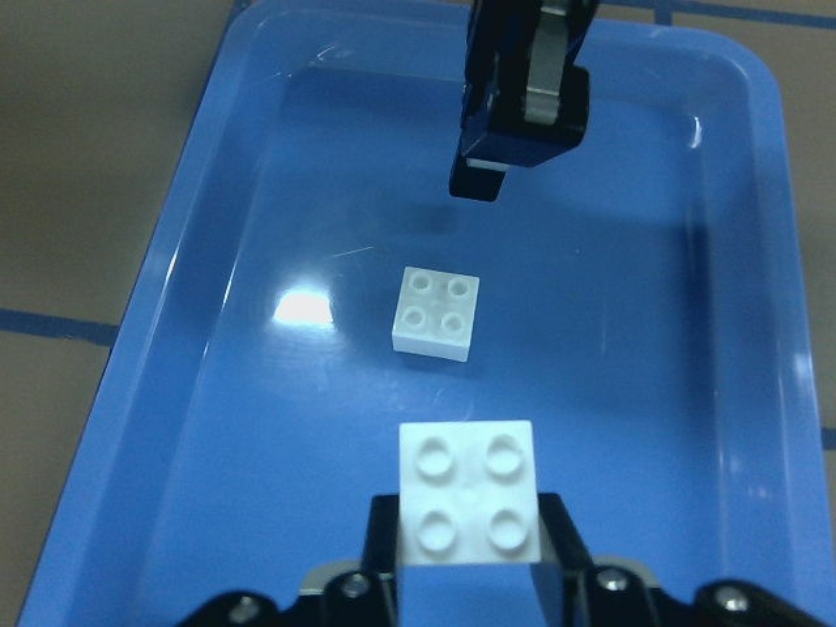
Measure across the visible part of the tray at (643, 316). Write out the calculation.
True size ≈ 26.3 cm
Opposite edges: (127, 313), (804, 308)
Apparent size = √((804 - 127)² + (313 - 308)²) = 677 px
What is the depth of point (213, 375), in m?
0.254
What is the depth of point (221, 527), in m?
0.231
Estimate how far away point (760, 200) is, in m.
0.258
